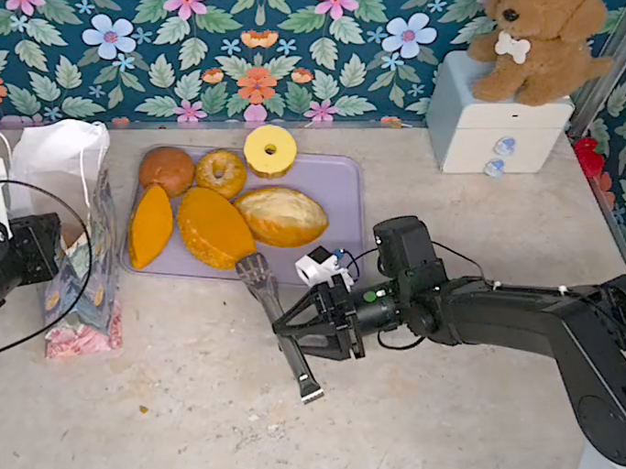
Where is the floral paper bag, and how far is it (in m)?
(66, 168), 0.909 m
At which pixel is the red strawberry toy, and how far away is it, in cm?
(592, 163), 119.3 cm
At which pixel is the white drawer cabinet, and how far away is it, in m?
(471, 135), 1.085 m
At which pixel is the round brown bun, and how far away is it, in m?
(163, 167), 1.094 m
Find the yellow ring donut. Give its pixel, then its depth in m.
(269, 150), 1.129 m
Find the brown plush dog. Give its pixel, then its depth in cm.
(548, 28), 92.7 cm
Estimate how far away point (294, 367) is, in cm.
80.3
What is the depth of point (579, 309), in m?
0.534
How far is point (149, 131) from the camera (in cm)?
123.8
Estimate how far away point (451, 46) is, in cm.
114.0
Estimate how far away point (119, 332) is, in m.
0.968
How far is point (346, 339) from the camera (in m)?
0.812
